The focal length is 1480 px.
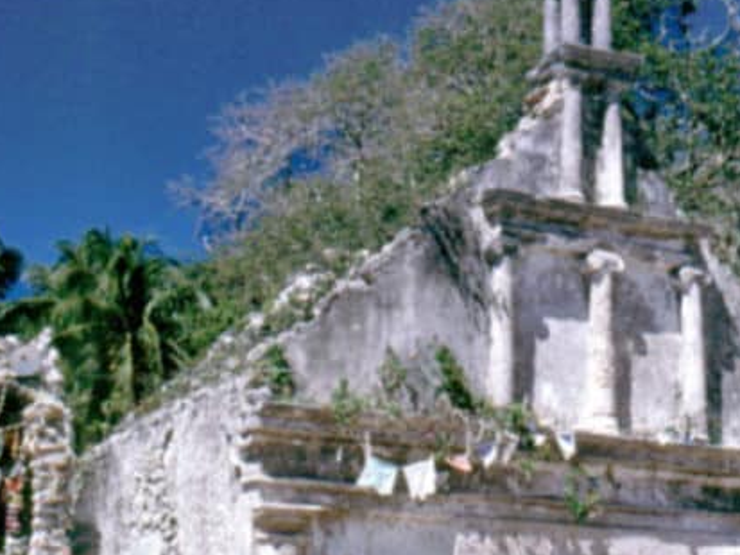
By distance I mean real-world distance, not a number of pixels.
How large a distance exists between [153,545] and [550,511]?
3.50 metres

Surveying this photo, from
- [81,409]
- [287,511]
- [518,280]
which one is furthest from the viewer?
[81,409]

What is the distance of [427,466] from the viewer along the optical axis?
10794mm

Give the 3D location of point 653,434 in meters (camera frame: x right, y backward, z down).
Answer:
(2.45, -12.67, 1.36)

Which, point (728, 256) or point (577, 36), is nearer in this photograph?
point (577, 36)

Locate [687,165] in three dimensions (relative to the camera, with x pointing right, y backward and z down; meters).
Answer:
(5.45, -25.36, -1.92)

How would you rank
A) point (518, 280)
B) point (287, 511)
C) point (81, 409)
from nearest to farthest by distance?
point (287, 511)
point (518, 280)
point (81, 409)

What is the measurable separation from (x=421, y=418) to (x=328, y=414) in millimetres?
778

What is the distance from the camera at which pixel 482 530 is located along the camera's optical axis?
11.4 m

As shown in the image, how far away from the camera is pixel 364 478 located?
10756 mm

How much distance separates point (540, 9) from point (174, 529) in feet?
51.8

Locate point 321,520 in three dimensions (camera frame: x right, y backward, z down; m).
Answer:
(-0.35, -10.75, 1.78)

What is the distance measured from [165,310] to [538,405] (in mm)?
15107

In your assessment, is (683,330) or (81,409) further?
(81,409)

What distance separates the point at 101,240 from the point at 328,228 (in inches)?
241

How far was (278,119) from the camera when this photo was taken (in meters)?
28.3

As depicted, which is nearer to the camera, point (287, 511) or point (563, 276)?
point (287, 511)

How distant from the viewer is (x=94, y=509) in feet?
48.3

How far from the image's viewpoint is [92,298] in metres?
26.1

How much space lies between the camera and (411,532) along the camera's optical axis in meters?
11.1

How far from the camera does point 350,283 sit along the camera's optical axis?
11.7m

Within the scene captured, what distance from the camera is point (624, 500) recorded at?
12061 mm

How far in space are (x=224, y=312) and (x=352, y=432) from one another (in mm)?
11574
